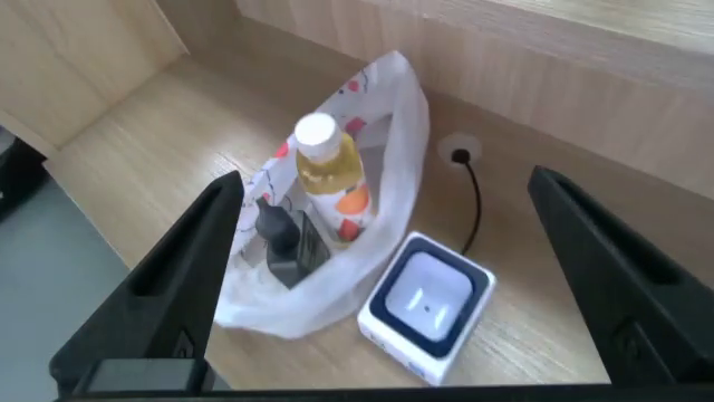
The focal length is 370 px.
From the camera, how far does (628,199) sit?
1.435 ft

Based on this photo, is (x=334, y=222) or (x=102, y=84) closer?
(x=334, y=222)

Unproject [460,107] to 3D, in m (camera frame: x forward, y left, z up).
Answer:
(0.553, -0.162, 0.141)

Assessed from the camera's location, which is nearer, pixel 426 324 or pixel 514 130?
pixel 426 324

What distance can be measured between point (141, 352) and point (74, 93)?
763 millimetres

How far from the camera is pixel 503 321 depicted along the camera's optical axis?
390mm

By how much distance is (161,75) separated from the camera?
71.4 centimetres

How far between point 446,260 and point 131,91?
680 mm

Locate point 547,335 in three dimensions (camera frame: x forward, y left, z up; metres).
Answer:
(0.376, -0.202, -0.142)

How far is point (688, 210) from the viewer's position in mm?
416

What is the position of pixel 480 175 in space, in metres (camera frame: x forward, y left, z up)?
(0.494, -0.172, 0.033)

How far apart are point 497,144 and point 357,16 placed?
294 mm

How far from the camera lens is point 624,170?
456 mm

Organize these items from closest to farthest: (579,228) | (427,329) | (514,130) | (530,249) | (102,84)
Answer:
(579,228) → (427,329) → (530,249) → (514,130) → (102,84)

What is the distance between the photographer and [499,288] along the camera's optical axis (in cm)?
40.9

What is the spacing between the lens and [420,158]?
18.33 inches

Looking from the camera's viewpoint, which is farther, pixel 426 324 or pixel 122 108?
pixel 122 108

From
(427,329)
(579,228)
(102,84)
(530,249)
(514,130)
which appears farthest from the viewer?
(102,84)

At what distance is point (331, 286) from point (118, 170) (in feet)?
1.490

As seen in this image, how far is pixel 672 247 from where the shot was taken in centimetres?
39.8

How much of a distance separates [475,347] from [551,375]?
0.075 meters

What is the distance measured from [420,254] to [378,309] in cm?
7.2

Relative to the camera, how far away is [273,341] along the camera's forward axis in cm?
41.5
